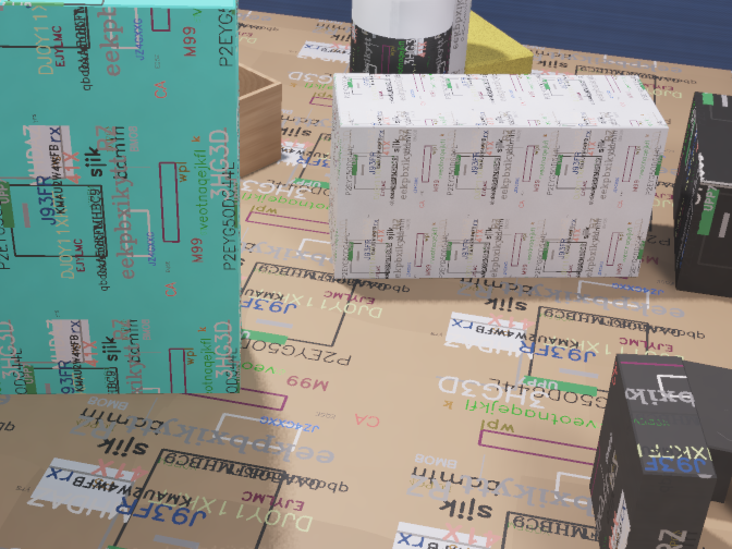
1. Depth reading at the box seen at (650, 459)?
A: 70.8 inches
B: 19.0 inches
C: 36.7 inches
B
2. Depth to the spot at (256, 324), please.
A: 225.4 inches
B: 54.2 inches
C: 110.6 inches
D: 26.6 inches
D
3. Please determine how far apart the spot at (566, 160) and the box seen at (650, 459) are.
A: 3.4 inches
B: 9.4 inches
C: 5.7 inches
B
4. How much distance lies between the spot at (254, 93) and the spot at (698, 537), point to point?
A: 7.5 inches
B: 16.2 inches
B
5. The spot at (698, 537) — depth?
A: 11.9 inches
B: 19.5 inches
B
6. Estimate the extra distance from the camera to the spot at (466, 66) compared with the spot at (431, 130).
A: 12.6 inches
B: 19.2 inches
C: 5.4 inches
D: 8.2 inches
D
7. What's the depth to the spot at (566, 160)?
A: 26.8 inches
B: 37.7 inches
A
